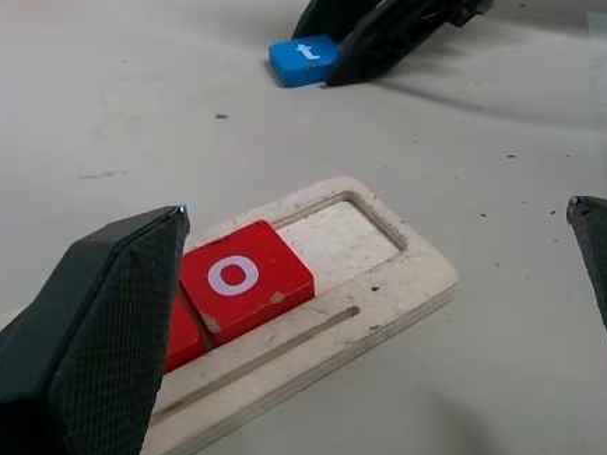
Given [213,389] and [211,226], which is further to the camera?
[211,226]

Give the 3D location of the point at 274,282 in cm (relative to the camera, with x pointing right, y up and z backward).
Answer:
(-0.8, -1.5, -15.7)

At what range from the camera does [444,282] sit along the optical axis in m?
0.16

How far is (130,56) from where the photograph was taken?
0.29 meters

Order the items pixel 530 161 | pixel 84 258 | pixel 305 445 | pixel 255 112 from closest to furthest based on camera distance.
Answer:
pixel 84 258, pixel 305 445, pixel 530 161, pixel 255 112

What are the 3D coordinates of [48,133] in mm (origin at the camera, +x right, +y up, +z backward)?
(-107, 40, -235)

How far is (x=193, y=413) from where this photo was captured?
0.14 meters

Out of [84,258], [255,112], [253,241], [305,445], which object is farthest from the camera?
[255,112]

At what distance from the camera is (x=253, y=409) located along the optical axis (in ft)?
0.46

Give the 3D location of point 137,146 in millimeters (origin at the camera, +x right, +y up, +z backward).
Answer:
(-67, 33, -226)

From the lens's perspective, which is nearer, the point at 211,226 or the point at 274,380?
the point at 274,380

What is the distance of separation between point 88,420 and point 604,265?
0.08m

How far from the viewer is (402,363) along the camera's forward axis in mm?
150

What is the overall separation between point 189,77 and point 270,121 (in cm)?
5.8

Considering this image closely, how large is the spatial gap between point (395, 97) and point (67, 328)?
208 mm

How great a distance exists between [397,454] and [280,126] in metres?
0.14

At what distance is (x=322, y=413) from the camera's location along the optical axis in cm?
14.1

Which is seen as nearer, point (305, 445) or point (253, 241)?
point (305, 445)

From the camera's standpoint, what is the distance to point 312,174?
0.686 feet

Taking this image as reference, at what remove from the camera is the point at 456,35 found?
29.2 cm

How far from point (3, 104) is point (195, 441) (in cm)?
19.7

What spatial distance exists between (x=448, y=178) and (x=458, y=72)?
0.09 meters

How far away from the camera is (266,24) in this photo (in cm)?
30.9
